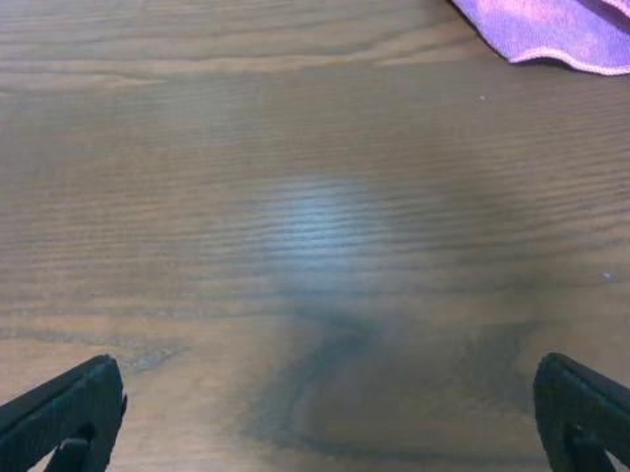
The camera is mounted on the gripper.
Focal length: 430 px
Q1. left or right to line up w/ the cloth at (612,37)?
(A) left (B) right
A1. B

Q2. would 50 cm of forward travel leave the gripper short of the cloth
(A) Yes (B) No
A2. B

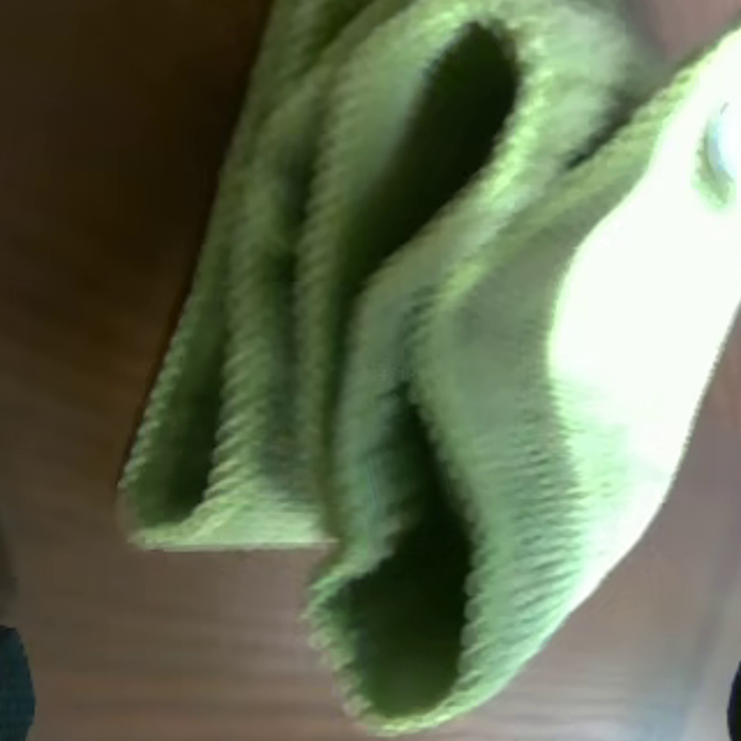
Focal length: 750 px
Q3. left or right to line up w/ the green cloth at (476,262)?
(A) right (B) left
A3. A

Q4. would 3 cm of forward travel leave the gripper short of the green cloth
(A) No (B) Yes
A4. A

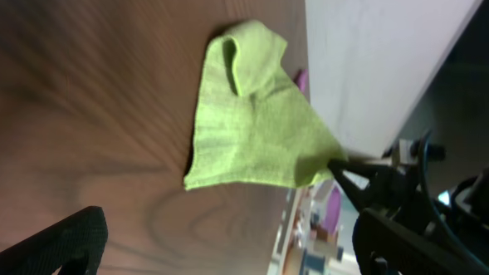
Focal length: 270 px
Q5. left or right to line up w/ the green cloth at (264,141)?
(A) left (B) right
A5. B

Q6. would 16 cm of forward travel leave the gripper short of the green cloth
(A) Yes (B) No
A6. A

